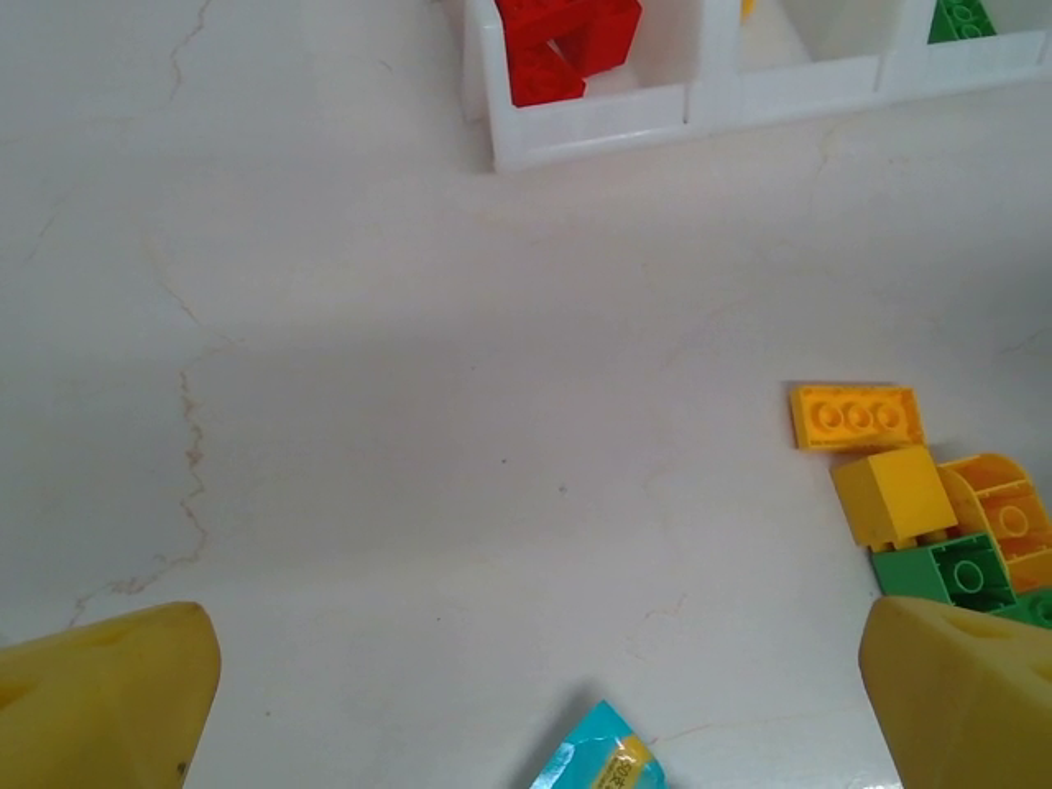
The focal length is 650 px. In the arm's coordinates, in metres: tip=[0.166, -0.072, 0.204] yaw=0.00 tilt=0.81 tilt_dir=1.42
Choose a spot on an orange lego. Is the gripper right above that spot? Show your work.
Orange lego: pixel (834, 418)
Where the gripper would land: (468, 631)
Gap right in the picture ≈ 0.177 m
Gap up in the picture ≈ 0.096 m
Picture right, in the arm's axes = (cos(yaw), sin(yaw)) = (cos(0.00), sin(0.00)) = (1.000, 0.000)
Picture up, in the arm's axes = (-sin(yaw), cos(yaw)) = (0.000, 1.000)
Move = gap right * picture right + gap up * picture up = 0.177 * (1.000, 0.000) + 0.096 * (0.000, 1.000) = (0.177, 0.096) m
Target = tip + move = (0.166, -0.072) + (0.177, 0.096) = (0.343, 0.024) m
Length of the move = sqrt(0.177^2 + 0.096^2) = 0.201 m
Lined up (within 0.02 m)? 0.201 >= 0.02, so no
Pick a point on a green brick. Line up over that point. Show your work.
Green brick: pixel (962, 574)
Where the gripper would land: (468, 631)
Gap right in the picture ≈ 0.208 m
Gap up in the picture ≈ 0.020 m
Picture right, in the arm's axes = (cos(yaw), sin(yaw)) = (cos(0.00), sin(0.00)) = (1.000, 0.000)
Picture up, in the arm's axes = (-sin(yaw), cos(yaw)) = (0.000, 1.000)
Move = gap right * picture right + gap up * picture up = 0.208 * (1.000, 0.000) + 0.020 * (0.000, 1.000) = (0.208, 0.020) m
Target = tip + move = (0.166, -0.072) + (0.208, 0.020) = (0.374, -0.052) m
Length of the move = sqrt(0.208^2 + 0.020^2) = 0.209 m
Already lined up (within 0.02 m)? 0.209 >= 0.02, so no
